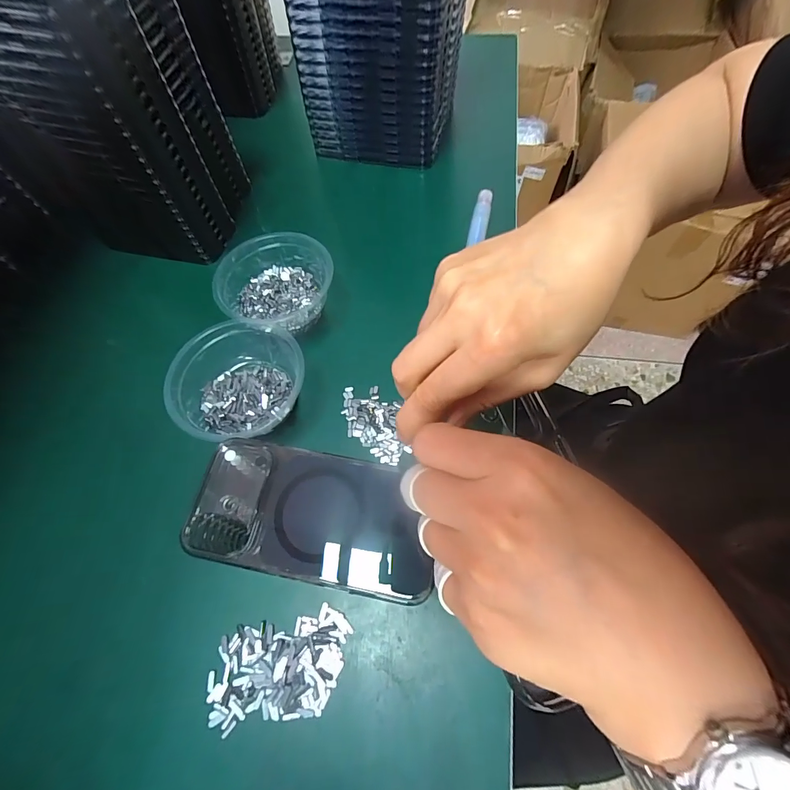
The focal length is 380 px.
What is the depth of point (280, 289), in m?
0.354
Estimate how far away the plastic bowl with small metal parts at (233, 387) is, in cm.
33.2
